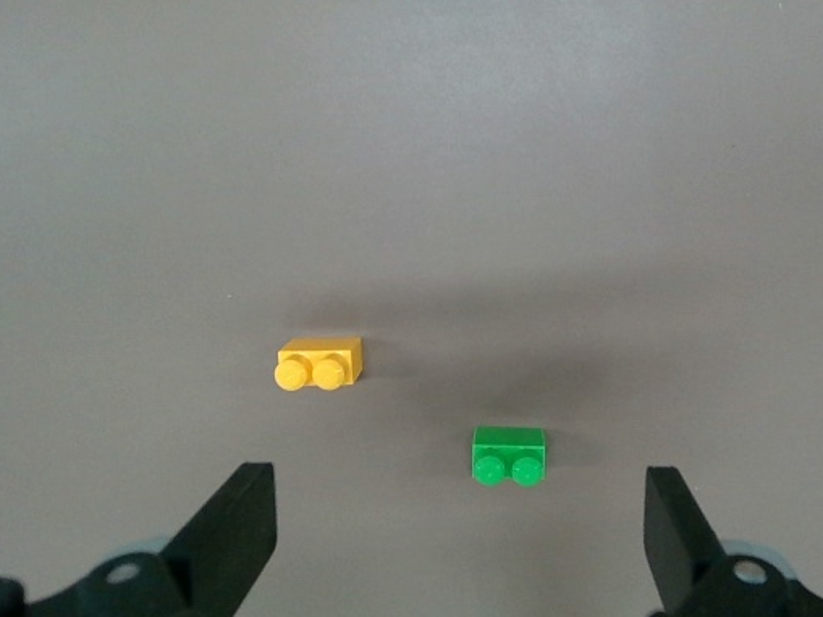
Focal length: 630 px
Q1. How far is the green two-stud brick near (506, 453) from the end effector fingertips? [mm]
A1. around 388 mm

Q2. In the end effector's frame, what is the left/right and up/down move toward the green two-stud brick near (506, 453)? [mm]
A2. 13 mm to the right / 149 mm down

